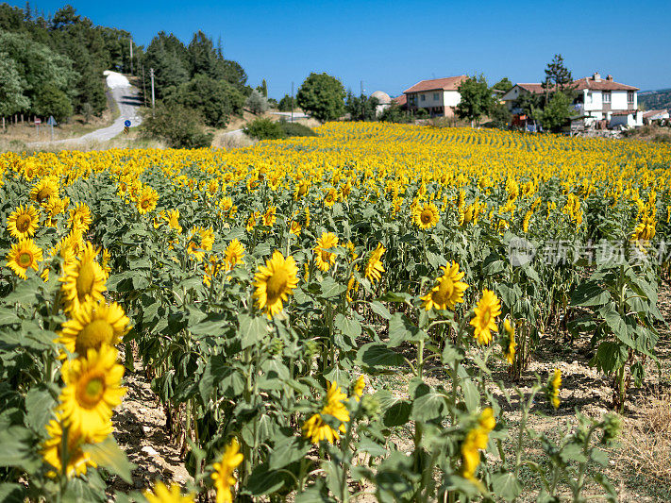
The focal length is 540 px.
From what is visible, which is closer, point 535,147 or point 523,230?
point 523,230

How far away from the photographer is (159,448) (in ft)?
11.9

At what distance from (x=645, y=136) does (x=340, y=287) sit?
53411 millimetres

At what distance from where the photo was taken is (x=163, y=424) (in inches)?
157

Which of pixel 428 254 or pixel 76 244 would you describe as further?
pixel 428 254

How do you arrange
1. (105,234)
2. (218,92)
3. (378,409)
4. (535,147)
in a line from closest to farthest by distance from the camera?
1. (378,409)
2. (105,234)
3. (535,147)
4. (218,92)

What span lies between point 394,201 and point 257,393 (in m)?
3.98

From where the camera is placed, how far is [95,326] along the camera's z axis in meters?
1.63

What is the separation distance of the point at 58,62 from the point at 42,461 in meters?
71.4

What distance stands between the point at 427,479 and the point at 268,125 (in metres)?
39.2

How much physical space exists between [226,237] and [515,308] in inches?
104

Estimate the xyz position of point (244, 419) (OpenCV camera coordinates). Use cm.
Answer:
(-39, 72, 232)

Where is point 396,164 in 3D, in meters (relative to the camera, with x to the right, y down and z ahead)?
(1.67, -2.37, 14.61)

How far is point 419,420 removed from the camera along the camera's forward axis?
81.4 inches

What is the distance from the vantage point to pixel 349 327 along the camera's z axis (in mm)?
3039

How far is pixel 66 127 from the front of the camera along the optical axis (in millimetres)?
57950

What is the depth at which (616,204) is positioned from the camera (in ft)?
25.4

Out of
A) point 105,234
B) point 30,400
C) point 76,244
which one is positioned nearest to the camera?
point 30,400

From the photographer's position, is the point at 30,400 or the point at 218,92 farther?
the point at 218,92

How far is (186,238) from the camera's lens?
12.5ft

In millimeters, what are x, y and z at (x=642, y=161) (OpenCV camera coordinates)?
(11867, -3470, 20687)

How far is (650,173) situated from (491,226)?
969 cm

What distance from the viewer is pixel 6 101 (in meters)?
50.8
